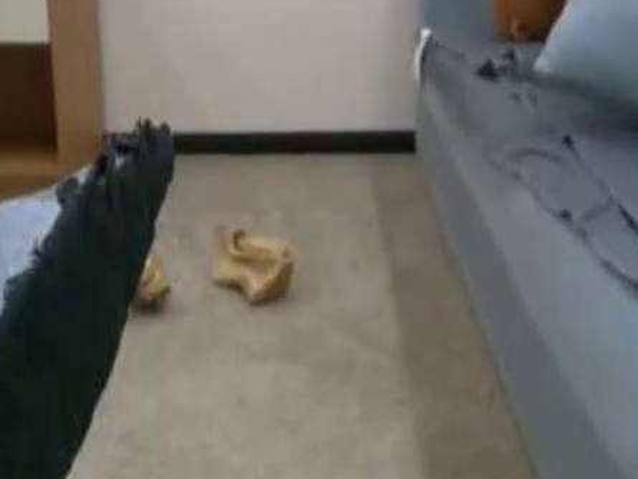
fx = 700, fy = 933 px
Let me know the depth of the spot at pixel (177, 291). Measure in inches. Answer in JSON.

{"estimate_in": 49.9}

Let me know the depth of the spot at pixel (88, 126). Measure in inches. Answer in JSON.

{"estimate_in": 68.2}

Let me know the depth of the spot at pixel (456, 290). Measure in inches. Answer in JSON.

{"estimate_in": 49.6}

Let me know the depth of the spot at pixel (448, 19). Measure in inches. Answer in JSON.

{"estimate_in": 65.1}

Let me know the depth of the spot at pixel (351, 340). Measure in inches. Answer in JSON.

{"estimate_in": 44.3}

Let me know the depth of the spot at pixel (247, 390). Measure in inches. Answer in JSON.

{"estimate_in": 40.4}

